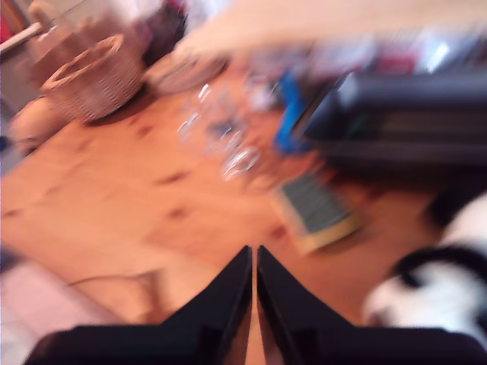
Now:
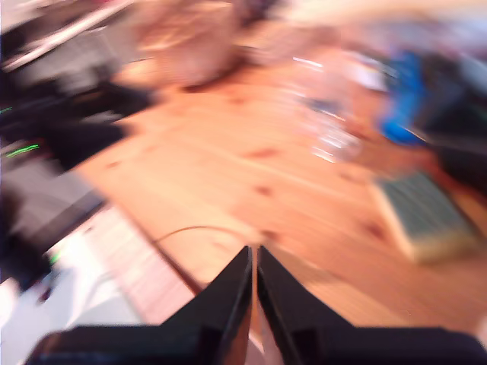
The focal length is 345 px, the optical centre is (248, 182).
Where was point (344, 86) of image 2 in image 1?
[239, 107]
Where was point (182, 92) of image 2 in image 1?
[83, 127]
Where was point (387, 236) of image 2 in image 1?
[289, 234]
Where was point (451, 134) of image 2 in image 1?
[328, 140]
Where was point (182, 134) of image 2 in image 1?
[87, 170]
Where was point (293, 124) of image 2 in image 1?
[198, 146]
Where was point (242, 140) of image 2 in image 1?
[151, 168]
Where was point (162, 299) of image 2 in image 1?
hidden
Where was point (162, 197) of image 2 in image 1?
[72, 238]
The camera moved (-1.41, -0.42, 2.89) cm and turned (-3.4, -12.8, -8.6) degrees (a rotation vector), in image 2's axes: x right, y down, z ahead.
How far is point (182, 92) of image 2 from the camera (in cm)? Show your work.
Match in image 1: (83, 127)
Lens distortion: small
Corrected for the turn = (83, 127) rotated by (3.4, 12.8, 8.6) degrees = (179, 93)
Disparity in x = 179 − 182 = -3 px, too small to triangulate
Depth by eye ≈ 90.7 cm
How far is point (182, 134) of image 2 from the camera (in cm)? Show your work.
Match in image 1: (87, 170)
Lens distortion: small
Corrected for the turn = (87, 170) rotated by (3.4, 12.8, 8.6) degrees = (177, 134)
Disparity in x = 177 − 182 = -5 px, too small to triangulate
Depth by eye ≈ 72.0 cm
